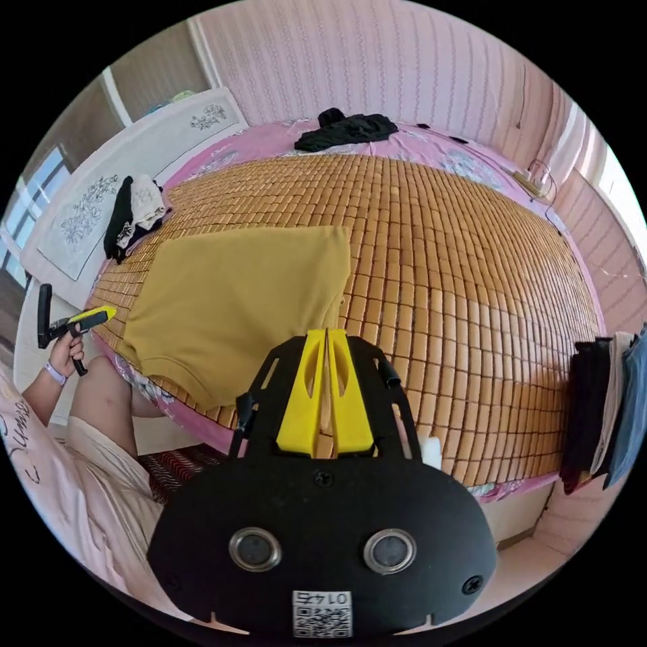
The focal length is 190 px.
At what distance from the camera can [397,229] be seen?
33.6 cm

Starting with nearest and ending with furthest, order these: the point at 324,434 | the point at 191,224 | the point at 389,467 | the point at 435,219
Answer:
the point at 389,467 < the point at 324,434 < the point at 435,219 < the point at 191,224

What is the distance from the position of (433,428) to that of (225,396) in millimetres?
290

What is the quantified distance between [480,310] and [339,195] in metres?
0.401

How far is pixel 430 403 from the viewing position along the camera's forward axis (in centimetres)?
22.0

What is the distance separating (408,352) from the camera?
24.8 centimetres

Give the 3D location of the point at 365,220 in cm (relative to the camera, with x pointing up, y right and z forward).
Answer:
(23.7, 8.7, 35.6)

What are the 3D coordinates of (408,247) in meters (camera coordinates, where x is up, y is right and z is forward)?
(0.158, 0.158, 0.316)

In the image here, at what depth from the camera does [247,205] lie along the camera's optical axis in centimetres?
42.4

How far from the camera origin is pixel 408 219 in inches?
13.59

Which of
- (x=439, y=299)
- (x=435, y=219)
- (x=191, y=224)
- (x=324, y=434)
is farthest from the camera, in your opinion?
(x=191, y=224)

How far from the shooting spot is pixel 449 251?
12.10 inches

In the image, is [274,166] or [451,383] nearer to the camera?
[451,383]

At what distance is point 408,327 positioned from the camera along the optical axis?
0.261 meters

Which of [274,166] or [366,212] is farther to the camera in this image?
[274,166]

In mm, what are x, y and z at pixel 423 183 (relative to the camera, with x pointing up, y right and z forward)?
(432, 290, 408)

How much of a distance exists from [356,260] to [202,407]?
35.1 cm

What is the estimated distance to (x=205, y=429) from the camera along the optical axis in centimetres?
24.7

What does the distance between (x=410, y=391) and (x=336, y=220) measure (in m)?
0.349

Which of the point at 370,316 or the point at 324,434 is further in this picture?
the point at 370,316

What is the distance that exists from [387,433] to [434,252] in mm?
360

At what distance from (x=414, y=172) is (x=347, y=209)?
334 millimetres

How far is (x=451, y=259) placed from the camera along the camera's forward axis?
301 millimetres
